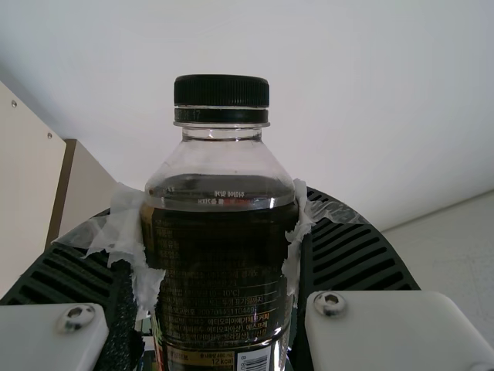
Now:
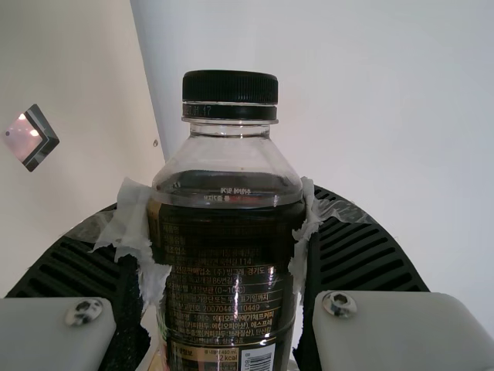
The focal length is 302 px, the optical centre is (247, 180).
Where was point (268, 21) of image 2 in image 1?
out of view
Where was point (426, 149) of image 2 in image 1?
out of view
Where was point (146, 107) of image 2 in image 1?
out of view
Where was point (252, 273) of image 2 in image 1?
moved
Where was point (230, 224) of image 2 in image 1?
moved
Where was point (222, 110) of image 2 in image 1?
moved
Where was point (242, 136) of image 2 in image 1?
moved
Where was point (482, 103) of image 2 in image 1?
out of view
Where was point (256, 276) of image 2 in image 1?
moved
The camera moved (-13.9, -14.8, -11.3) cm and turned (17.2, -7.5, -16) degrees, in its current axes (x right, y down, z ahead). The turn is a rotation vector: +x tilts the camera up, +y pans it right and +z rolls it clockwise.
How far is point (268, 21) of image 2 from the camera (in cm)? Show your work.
In image 1: out of view, so can't triangulate
Depth by eye ≈ 41.4 cm
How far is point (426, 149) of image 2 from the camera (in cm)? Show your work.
In image 1: out of view, so can't triangulate
Depth by eye ≈ 49.2 cm
